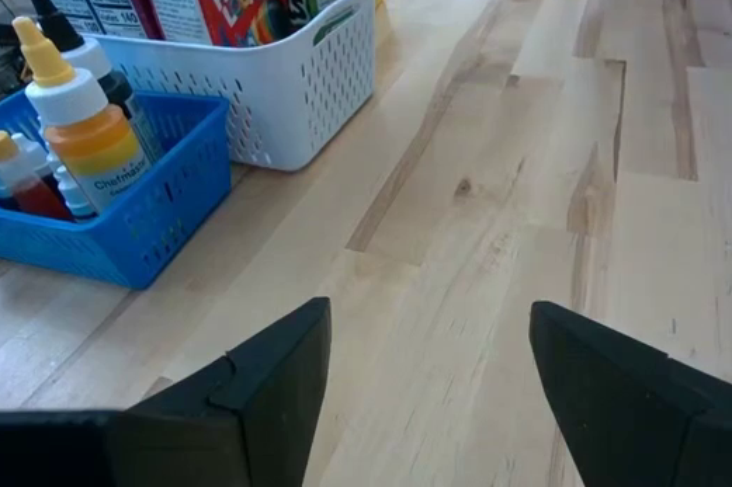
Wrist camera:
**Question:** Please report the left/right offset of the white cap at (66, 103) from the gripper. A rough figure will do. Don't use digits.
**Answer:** One hundred forty-nine millimetres to the left.

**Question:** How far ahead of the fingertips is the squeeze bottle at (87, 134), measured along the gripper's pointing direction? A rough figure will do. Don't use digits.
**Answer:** One hundred eight millimetres.

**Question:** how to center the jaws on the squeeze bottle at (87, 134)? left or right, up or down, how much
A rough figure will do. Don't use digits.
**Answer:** One hundred forty-six millimetres to the left, then thirty-one millimetres up.

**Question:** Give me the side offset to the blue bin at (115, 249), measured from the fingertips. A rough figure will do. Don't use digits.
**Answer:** One hundred thirty-five millimetres to the left.

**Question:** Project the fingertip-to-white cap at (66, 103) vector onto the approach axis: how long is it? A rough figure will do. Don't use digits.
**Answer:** One hundred four millimetres.

